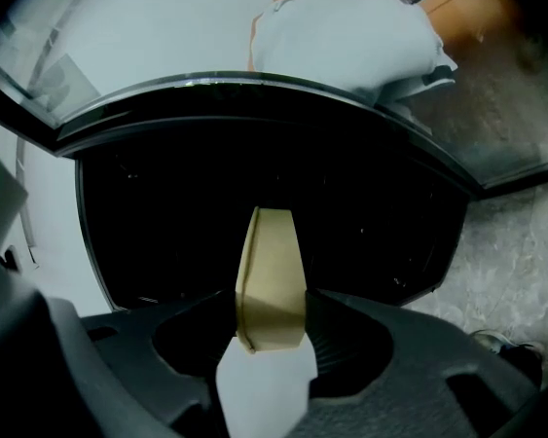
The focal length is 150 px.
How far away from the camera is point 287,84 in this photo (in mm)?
110

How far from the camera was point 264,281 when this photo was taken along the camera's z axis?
0.095 metres

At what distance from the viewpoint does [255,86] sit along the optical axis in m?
0.107

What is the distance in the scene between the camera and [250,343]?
8.5 centimetres

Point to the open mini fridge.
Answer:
[385, 224]

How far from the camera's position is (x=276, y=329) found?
84mm
